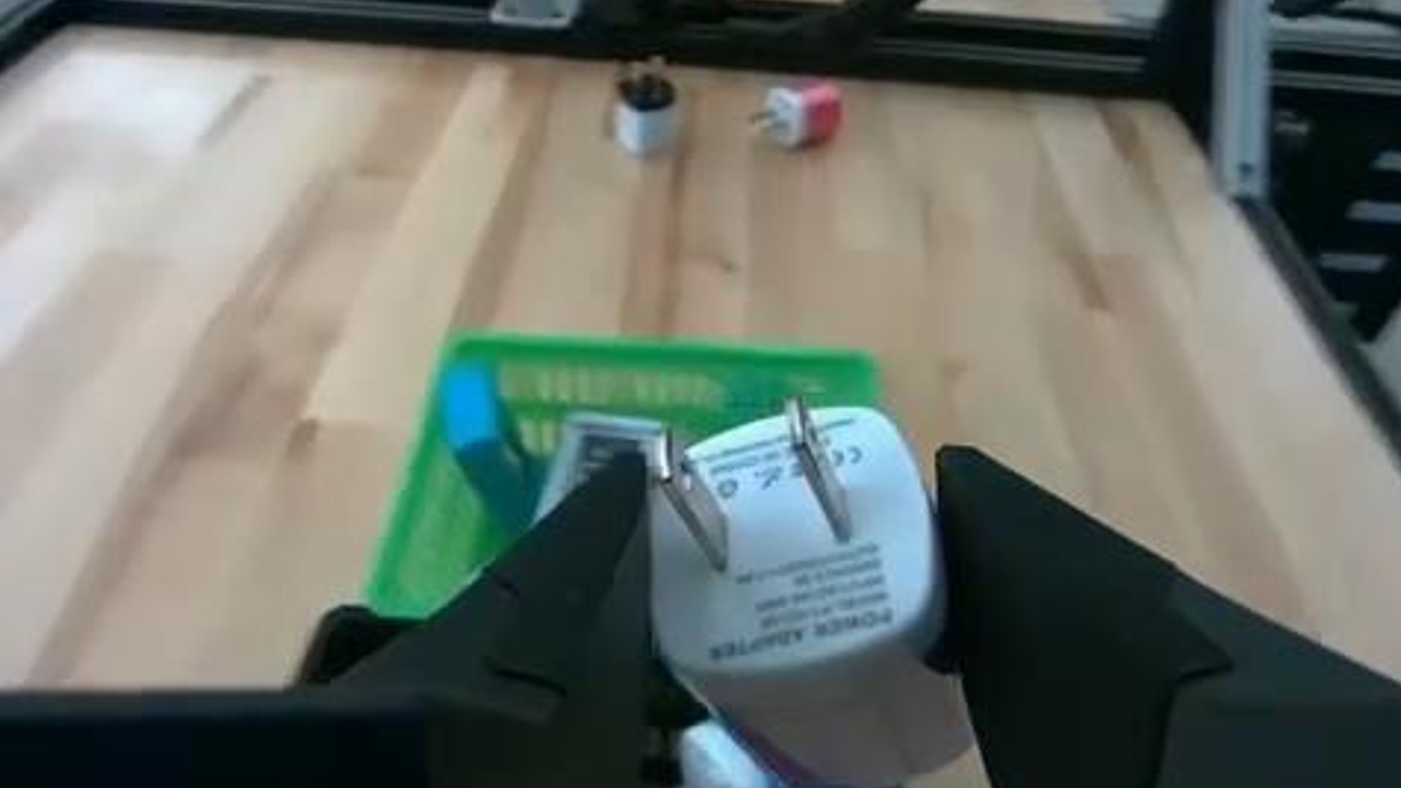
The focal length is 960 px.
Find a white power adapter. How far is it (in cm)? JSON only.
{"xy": [797, 597], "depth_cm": 9.0}
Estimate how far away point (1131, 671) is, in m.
0.062
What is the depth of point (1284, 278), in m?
0.484
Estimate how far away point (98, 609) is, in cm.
31.0
